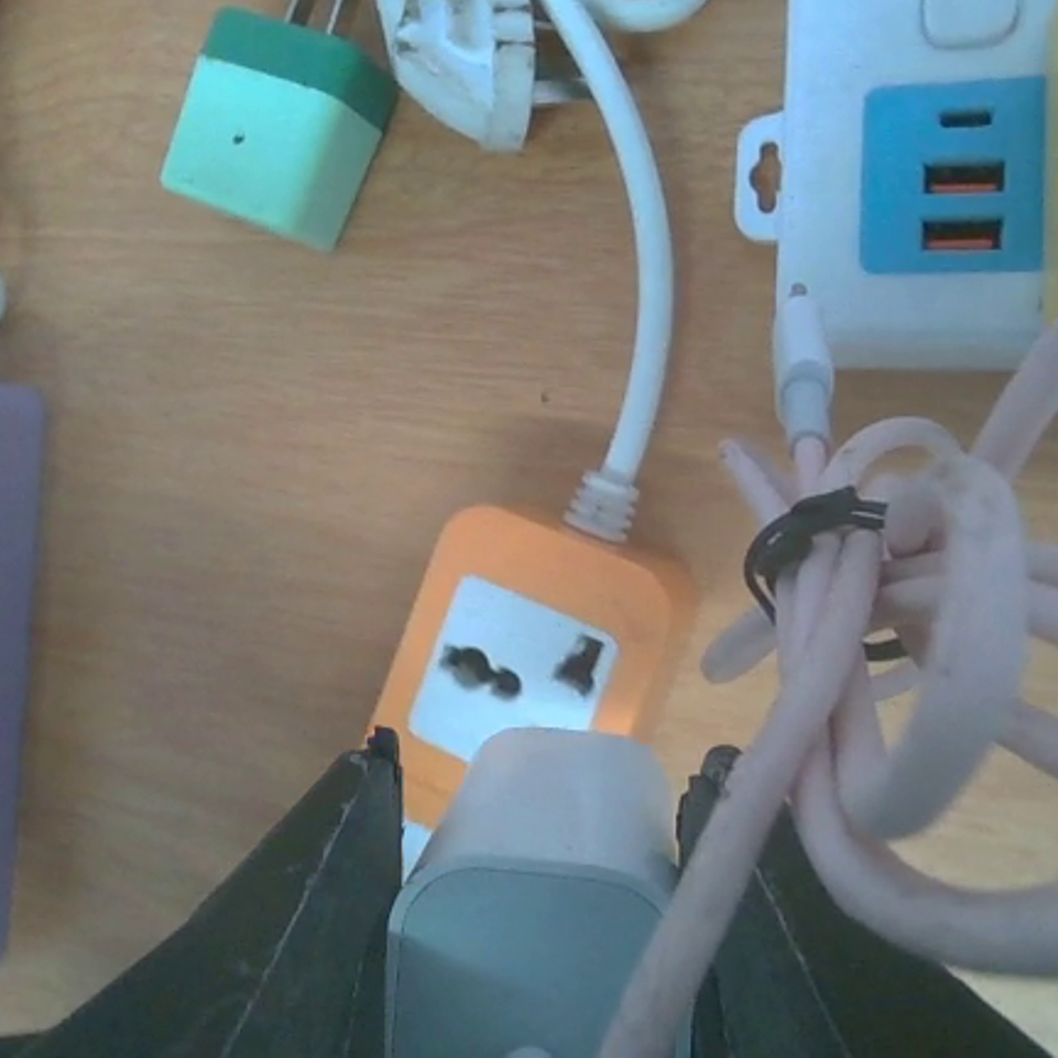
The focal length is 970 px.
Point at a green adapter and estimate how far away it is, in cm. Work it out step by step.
Position in the image: (287, 108)
Endpoints: (241, 220), (319, 27)
Size in pixels = √((319 − 241)² + (220 − 27)²) = 208 px
Actual size ≈ 4.6 cm
Distance from the camera = focal length × actual size ÷ size in pixels = 970 × 4.6 ÷ 208 = 21.5 cm
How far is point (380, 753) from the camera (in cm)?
9.3
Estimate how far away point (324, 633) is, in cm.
23.0
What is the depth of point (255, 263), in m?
0.24
